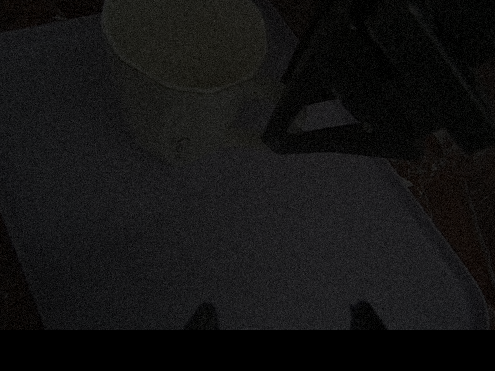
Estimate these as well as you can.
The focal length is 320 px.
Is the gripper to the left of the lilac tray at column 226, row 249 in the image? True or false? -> false
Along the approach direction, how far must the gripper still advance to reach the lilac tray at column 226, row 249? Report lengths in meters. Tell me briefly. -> Approx. 0.111 m.
